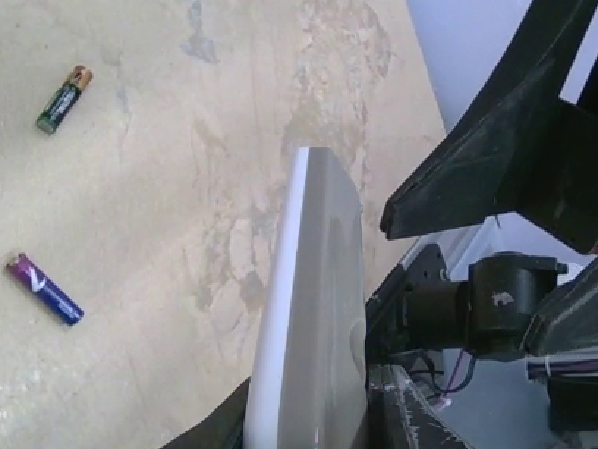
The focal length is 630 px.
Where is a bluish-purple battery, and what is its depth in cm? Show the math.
Pixel: (24, 272)
Edge pixels: (13, 259), (77, 321)
Apparent span = √((77 − 13)² + (321 − 259)²) = 89 px
True span ≈ 4.3 cm
Depth = focal length × true span ÷ apparent span = 630 × 4.3 ÷ 89 = 30.4 cm
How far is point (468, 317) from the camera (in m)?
0.538
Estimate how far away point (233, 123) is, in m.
0.446
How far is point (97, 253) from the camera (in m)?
0.343
